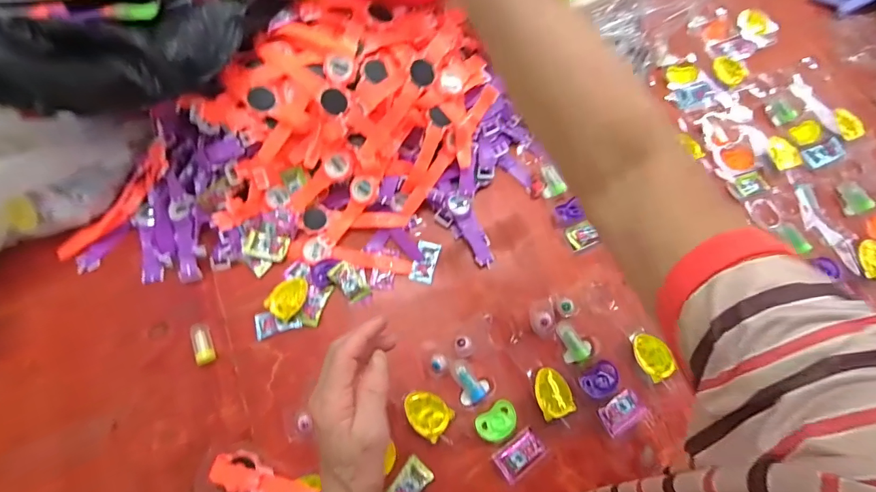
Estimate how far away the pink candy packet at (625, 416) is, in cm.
44.3
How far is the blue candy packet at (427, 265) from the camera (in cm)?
50.4
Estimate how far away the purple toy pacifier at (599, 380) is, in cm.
45.0
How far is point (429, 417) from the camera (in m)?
0.422
